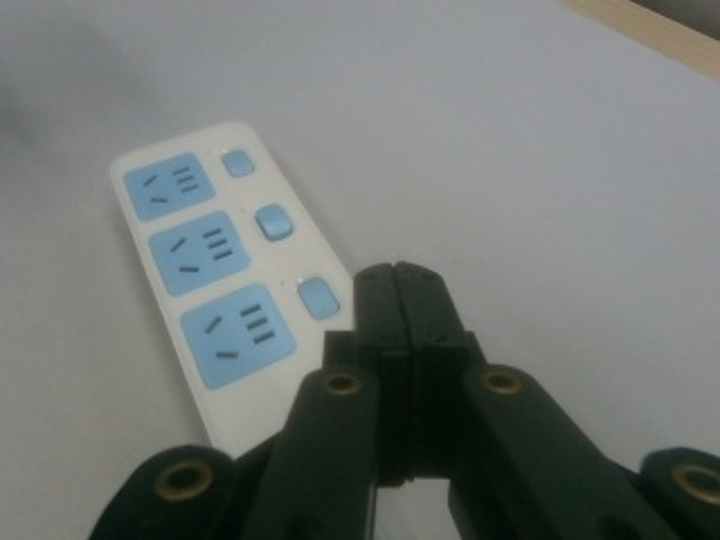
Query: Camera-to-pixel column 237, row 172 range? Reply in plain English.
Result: From the viewpoint of this photo, pixel column 237, row 172 is 22.4 centimeters away.
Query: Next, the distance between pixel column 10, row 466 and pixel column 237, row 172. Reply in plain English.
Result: Measured point to point, pixel column 10, row 466 and pixel column 237, row 172 are 14.6 centimeters apart.
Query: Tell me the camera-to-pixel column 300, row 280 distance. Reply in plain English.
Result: From where the picture was taken, pixel column 300, row 280 is about 19.2 centimeters away.
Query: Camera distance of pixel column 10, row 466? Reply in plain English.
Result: Pixel column 10, row 466 has a depth from the camera of 17.5 centimeters.
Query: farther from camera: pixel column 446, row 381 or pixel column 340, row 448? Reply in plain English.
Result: Comparing pixel column 446, row 381 with pixel column 340, row 448, the object at greater depth is pixel column 446, row 381.
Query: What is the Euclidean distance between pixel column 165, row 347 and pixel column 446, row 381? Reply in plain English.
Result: Pixel column 165, row 347 and pixel column 446, row 381 are 15.8 centimeters apart.
